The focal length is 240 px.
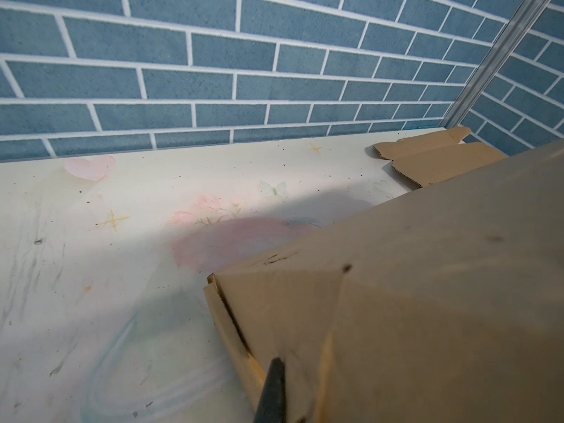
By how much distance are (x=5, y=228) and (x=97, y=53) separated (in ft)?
0.659

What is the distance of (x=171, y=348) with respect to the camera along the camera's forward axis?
0.187 m

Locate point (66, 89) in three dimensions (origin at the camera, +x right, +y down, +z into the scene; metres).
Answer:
(-0.256, -0.135, 0.295)

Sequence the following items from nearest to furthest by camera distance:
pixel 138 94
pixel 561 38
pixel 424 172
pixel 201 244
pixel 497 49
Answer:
1. pixel 201 244
2. pixel 138 94
3. pixel 424 172
4. pixel 561 38
5. pixel 497 49

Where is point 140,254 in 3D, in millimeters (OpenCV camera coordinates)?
(-143, 42, 238)

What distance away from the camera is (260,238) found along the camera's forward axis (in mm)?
281

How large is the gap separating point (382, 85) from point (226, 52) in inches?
13.25

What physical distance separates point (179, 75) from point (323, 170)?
0.246 meters

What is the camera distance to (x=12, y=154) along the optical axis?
31.0cm

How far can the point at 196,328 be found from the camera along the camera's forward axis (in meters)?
0.201

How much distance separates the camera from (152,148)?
0.387 metres

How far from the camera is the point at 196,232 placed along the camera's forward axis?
0.269 metres

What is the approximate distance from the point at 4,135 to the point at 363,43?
20.85 inches

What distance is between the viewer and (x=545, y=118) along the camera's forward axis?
55.7cm

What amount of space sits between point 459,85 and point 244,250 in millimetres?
713

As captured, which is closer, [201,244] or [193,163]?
[201,244]

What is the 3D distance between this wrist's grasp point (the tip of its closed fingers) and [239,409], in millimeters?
117

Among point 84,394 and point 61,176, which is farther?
point 61,176

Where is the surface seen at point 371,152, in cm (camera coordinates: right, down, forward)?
(17.8, -10.7, 48.3)

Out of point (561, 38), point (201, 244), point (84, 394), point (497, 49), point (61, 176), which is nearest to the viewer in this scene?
point (84, 394)

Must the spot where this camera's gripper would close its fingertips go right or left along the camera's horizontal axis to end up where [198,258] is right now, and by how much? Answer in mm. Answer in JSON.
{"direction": "left", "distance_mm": 87}

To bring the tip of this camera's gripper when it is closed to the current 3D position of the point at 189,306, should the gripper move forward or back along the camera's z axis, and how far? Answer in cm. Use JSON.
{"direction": "forward", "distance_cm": 12.3}

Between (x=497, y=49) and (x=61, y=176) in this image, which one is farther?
(x=497, y=49)

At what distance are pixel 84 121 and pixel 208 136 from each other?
6.39 inches

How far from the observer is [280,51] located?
378 mm

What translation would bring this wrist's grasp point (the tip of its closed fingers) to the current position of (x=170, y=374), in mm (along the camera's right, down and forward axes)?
(-86, 60, 86)

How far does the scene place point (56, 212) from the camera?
0.251 m
